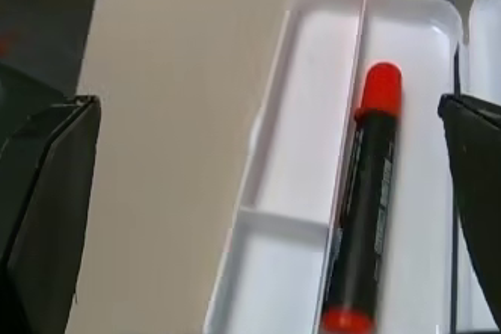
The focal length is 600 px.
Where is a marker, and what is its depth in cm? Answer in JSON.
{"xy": [358, 238], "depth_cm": 21.7}
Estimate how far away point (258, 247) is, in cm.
23.1
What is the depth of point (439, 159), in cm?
25.0
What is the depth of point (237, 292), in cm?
22.0
